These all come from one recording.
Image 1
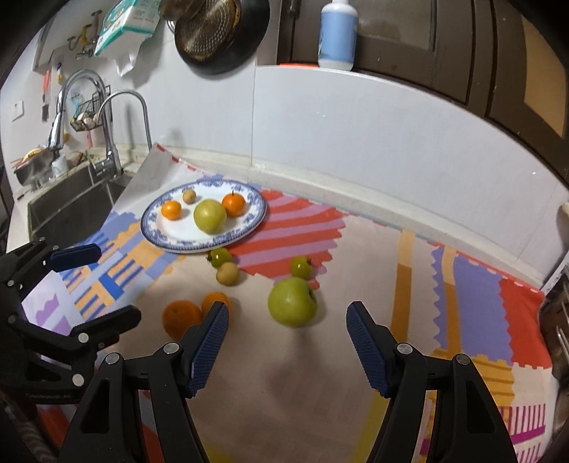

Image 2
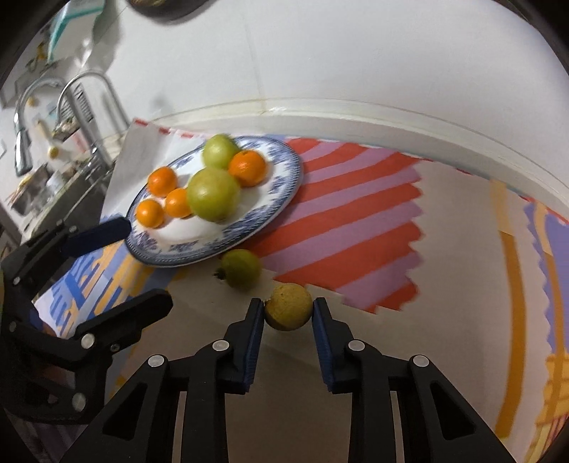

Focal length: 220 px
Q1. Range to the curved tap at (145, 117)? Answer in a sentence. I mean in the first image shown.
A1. The curved tap at (145, 117) lies at roughly 33.5 cm from the camera.

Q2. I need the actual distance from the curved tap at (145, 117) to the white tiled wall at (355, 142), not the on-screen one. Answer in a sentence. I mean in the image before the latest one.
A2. The white tiled wall at (355, 142) lies at a distance from the curved tap at (145, 117) of about 42.5 cm.

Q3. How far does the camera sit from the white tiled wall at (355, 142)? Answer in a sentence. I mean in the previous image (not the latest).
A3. The camera is separated from the white tiled wall at (355, 142) by 31.0 cm.

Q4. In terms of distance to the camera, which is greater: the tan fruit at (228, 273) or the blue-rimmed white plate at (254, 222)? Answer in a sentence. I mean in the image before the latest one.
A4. Of the tan fruit at (228, 273) and the blue-rimmed white plate at (254, 222), the camera is farther from the blue-rimmed white plate.

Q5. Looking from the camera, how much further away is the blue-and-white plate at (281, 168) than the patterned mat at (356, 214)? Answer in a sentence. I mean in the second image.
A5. Relative to the camera, the blue-and-white plate at (281, 168) is deeper than the patterned mat at (356, 214) by 4.1 cm.

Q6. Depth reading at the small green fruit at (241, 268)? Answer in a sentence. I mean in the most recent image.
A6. The small green fruit at (241, 268) sits 14.0 cm from the camera.

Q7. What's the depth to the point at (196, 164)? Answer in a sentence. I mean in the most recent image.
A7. Looking through the camera, the point at (196, 164) is about 27.3 cm away.

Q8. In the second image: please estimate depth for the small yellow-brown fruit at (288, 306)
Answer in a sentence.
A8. The small yellow-brown fruit at (288, 306) lies at roughly 10.7 cm from the camera.

